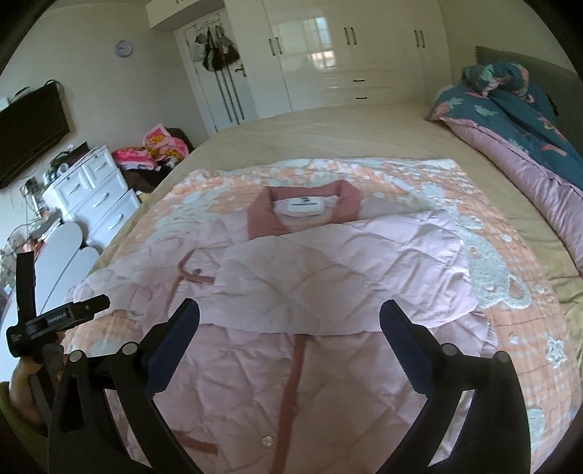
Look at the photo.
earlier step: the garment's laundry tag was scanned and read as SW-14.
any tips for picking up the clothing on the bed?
pinch it gently by an edge and lift slowly so it doesn't bunch up or drag the bed cover along.

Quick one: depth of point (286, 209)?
45.5 cm

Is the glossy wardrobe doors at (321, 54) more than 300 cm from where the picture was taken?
no

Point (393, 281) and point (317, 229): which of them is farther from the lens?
point (317, 229)

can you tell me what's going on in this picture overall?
it's a bedroom with pale clothing spread out on a bed that has a patterned cover. there's a tall white wardrobe at the back and a white set of drawers off to the left. black gripper jaws reach in from the bottom, and a person's hand is holding another black device at the left edge.

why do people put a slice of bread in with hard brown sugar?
the sugar soaks up moisture from the bread and goes soft again.

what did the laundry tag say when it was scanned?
the tag read SW-14.

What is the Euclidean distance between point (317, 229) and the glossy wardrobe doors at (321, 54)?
234.1 cm

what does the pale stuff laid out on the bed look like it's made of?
it looks like soft, thin fabric.

